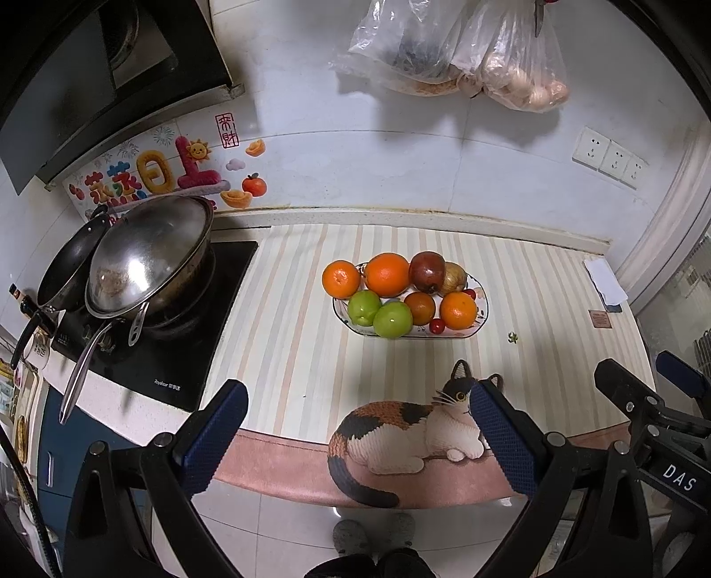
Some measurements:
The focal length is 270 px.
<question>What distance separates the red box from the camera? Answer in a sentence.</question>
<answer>This photo doesn't show any red box.</answer>
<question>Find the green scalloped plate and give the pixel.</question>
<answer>I can't find the green scalloped plate in this picture.</answer>
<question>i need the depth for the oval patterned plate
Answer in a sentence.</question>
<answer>In camera coordinates, the oval patterned plate has a depth of 45.2 centimeters.</answer>
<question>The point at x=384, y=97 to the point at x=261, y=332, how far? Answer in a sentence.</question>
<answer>Going straight from the point at x=384, y=97 to the point at x=261, y=332 covers 47.8 centimeters.</answer>
